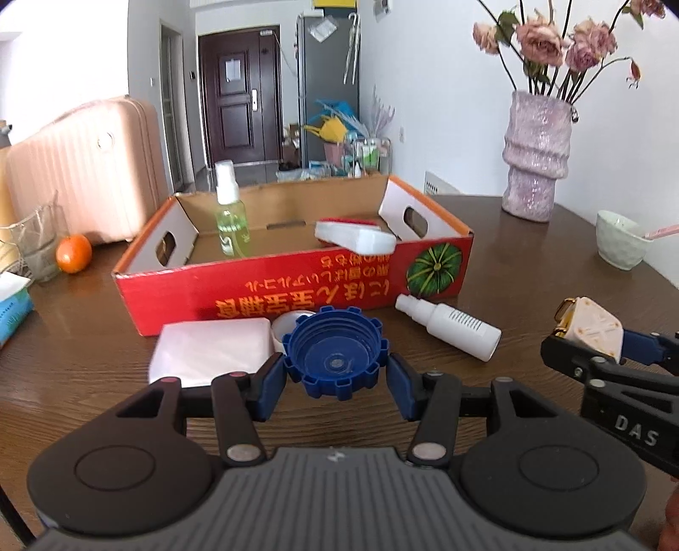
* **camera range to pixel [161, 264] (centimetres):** 31.8
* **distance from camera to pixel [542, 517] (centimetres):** 3.4
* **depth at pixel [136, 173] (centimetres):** 38.9
